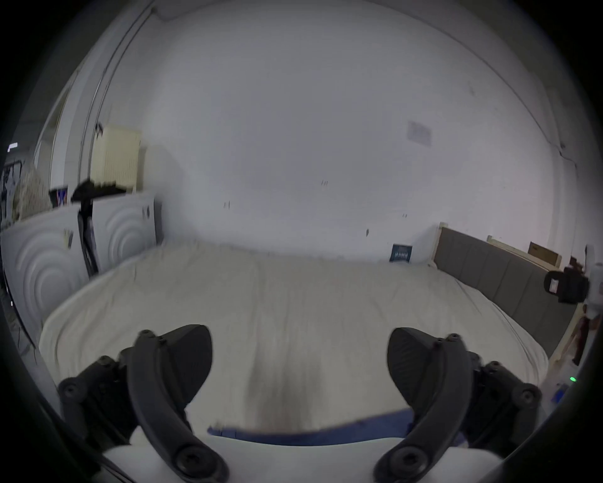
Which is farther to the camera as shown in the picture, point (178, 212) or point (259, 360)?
point (178, 212)

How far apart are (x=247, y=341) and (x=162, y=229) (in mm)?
1347

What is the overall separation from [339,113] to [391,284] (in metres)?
1.088

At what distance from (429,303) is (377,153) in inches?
37.91

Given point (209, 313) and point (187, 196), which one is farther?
point (187, 196)

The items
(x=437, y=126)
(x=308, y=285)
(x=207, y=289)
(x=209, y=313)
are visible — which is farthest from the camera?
(x=437, y=126)

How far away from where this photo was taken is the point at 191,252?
0.910 meters

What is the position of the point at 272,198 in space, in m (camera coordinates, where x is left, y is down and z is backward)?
(0.191, -0.289, -1.139)

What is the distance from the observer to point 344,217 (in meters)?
1.167

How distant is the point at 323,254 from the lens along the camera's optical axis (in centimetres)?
123.5

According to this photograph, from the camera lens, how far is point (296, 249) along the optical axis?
1227 mm

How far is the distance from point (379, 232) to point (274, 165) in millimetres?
846

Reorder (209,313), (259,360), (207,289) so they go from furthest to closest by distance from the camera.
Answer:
1. (207,289)
2. (209,313)
3. (259,360)

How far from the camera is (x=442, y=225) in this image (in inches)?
42.94

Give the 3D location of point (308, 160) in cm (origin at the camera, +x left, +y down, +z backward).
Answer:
(-4.4, -52.3, -106.8)

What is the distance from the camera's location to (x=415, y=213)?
114.8 centimetres

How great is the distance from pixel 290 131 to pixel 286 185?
0.362 m

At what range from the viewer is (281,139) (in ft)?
3.372

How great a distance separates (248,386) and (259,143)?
1222mm

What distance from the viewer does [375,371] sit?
0.353 metres

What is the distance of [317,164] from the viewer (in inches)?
42.35

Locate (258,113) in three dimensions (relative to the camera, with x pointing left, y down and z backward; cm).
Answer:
(29.3, -86.2, -97.0)
